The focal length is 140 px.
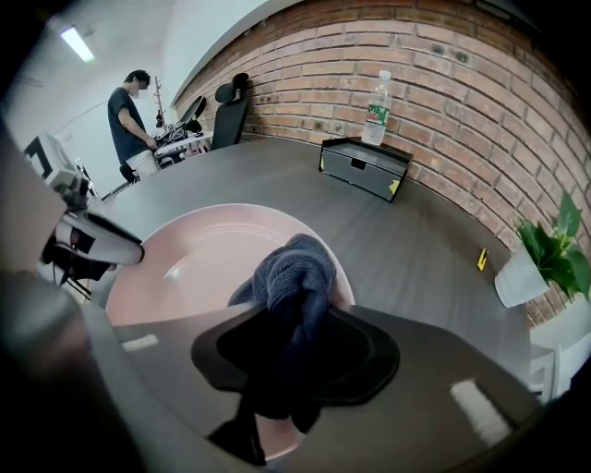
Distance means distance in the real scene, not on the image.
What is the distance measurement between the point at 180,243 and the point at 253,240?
0.099 meters

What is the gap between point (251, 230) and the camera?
17.8cm

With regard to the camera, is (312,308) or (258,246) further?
(258,246)

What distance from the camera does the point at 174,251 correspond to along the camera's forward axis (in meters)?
0.145

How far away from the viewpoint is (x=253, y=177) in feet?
1.045

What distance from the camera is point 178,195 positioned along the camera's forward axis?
0.878 feet

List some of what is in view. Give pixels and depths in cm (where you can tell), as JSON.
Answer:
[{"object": "person", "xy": [128, 116]}, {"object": "plate", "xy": [194, 263], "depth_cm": 14.7}, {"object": "water bottle", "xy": [377, 96]}, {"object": "black box", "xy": [364, 165], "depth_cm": 26.6}, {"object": "cloth", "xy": [292, 277], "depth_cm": 8.7}]

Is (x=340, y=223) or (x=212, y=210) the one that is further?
(x=340, y=223)

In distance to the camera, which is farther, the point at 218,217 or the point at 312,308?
the point at 218,217

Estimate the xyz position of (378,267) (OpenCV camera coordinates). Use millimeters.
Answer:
(106, 46, 161)

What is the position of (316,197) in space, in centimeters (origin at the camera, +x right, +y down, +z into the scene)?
(4.0, -6.7, 26.6)

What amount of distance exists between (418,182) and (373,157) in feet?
0.783

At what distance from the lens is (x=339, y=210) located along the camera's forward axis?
0.788 ft

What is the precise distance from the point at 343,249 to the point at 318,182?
0.190m

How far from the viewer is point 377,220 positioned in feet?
0.738

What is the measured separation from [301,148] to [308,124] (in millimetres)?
139

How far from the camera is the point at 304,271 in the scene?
92 millimetres

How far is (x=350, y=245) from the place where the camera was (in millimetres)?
186
